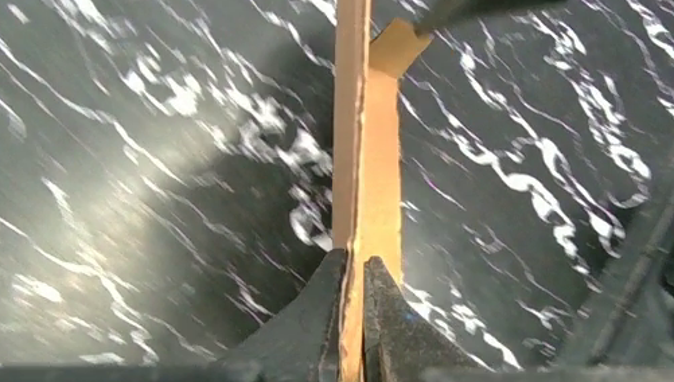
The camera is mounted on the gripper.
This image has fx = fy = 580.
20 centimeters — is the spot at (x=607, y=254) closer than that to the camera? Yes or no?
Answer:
no
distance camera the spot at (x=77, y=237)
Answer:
approximately 32 centimeters
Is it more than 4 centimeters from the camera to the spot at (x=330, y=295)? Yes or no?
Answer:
yes
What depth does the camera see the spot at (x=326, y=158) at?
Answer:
approximately 39 centimeters
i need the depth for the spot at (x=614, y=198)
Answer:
approximately 48 centimeters
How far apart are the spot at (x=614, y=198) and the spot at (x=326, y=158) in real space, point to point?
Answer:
approximately 26 centimeters
